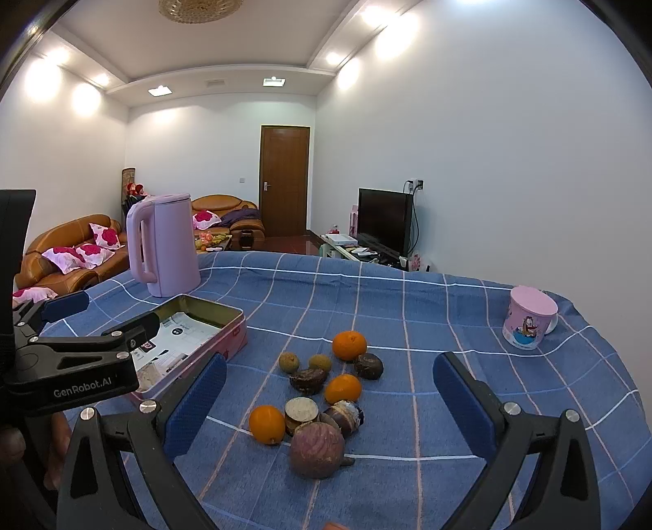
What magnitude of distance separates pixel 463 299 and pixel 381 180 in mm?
1953

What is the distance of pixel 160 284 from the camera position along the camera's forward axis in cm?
46.2

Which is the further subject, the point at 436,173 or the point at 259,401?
the point at 436,173

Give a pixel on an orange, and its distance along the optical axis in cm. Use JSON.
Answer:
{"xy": [266, 423], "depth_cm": 18.7}

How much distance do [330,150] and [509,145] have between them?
2.85 m

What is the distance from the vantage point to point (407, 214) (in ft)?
5.33

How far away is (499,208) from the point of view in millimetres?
1045

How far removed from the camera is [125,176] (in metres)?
3.19

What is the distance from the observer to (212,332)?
1.188ft

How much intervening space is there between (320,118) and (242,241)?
2509 mm

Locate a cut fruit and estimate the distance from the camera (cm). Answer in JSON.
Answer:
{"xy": [301, 410], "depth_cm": 20.7}

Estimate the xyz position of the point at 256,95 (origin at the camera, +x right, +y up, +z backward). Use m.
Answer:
(-1.246, 3.071, -3.650)

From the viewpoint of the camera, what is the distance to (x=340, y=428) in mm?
191

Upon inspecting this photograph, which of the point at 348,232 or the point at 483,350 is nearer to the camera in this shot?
the point at 483,350

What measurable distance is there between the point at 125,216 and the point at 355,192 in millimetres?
3635

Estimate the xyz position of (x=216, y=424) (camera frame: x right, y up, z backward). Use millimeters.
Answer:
(-113, -161, -201)

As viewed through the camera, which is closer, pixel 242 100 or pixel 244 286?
pixel 244 286

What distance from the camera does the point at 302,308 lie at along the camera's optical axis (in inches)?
18.11

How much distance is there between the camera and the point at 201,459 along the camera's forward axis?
15.8cm

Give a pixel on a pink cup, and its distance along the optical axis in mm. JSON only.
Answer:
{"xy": [528, 322], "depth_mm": 311}

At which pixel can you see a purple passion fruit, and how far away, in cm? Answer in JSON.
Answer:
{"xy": [316, 449], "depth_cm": 15.2}
